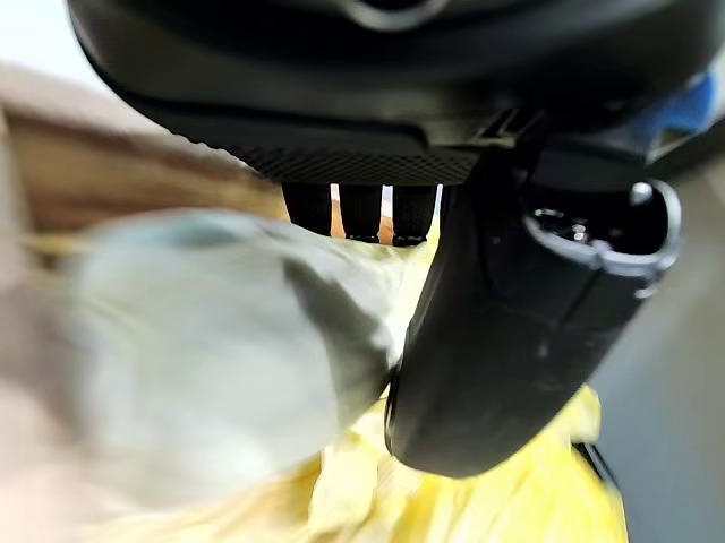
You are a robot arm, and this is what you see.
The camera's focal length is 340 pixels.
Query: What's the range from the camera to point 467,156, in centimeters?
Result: roughly 6.3 centimeters
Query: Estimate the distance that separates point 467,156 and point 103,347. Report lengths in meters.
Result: roughly 0.093 meters
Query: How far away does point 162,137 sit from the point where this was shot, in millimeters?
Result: roughly 137 millimeters
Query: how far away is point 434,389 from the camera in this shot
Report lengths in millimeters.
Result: roughly 64 millimeters
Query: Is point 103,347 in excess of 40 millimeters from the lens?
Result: yep
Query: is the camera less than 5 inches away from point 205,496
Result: yep
